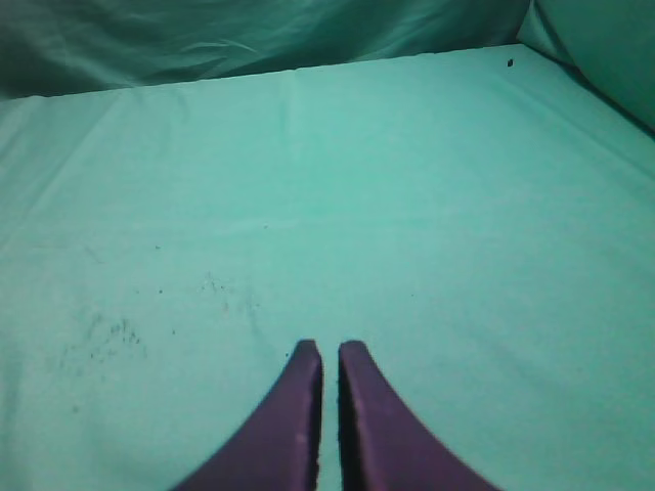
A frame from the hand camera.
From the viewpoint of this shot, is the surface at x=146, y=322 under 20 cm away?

no

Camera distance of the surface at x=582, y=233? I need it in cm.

Roughly 35.7 cm.

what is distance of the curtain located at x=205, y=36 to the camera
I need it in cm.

Depth: 70.5 cm.

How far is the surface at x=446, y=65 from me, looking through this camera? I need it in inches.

It's 25.1 in away.

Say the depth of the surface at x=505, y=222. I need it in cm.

37.6 cm from the camera.

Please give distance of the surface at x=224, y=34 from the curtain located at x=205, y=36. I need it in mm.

Close to 28 mm.

